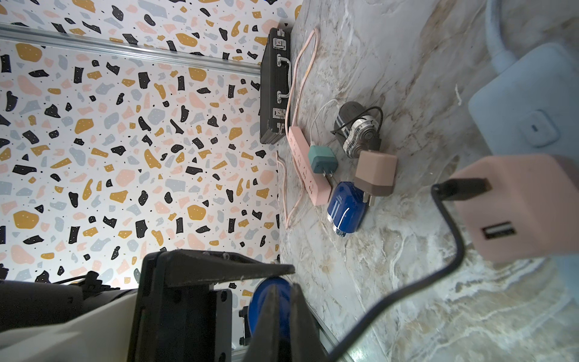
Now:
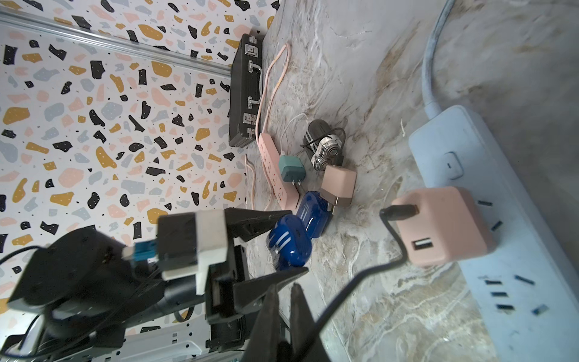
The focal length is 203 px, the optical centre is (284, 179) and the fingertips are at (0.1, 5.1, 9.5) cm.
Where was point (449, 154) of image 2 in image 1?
[534, 112]
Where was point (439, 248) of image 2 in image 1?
[524, 236]
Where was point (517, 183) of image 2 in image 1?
out of view
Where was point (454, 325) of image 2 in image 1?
[544, 348]
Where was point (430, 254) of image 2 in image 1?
[510, 245]
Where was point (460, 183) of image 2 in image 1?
[553, 150]
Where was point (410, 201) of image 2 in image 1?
[477, 173]
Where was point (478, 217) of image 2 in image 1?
out of view
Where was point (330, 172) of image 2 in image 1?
[365, 158]
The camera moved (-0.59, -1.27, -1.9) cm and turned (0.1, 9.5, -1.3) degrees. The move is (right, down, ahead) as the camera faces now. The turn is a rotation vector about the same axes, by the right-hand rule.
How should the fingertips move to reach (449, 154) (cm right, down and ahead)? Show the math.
Same point in image 1: (534, 112)
Lens distortion: small, but non-square pixels can throw off triangulation
Depth ≈ 14.5 cm
Right of the camera = (x - centre x) × depth / focal length = (449 - 284) × 14.5 / 203 = 11.8 cm
Down from the camera = (y - centre y) × depth / focal length = (154 - 179) × 14.5 / 203 = -1.8 cm
Offset = (right, down, depth) - fingertips = (11.8, -1.8, 14.5) - (0.1, 5.1, 9.5) = (11.7, -6.9, 5.0) cm
Between the fingers? no
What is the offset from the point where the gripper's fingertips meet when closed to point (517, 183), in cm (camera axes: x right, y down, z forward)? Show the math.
Same point in image 1: out of view, so can't triangulate
Depth ≈ 12.9 cm
Right of the camera = (x - centre x) × depth / focal length = (517 - 284) × 12.9 / 203 = 14.8 cm
Down from the camera = (y - centre y) × depth / focal length = (183 - 179) × 12.9 / 203 = 0.3 cm
Offset = (right, down, depth) - fingertips = (14.8, 0.3, 12.9) - (0.1, 5.1, 9.5) = (14.7, -4.8, 3.4) cm
Between the fingers? no
